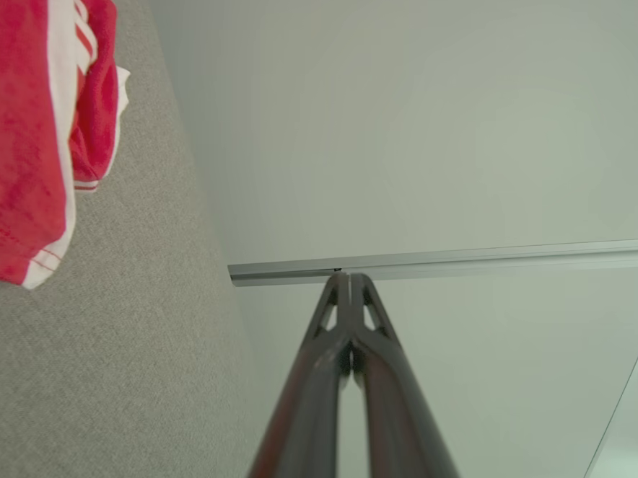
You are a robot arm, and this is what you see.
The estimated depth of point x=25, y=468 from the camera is 15.8 centimetres.
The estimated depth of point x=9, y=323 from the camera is 15.7 centimetres.
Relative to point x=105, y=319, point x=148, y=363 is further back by 3.3 centimetres.
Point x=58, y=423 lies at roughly 17.6 centimetres from the camera.
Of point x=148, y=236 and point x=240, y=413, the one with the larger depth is point x=240, y=413.
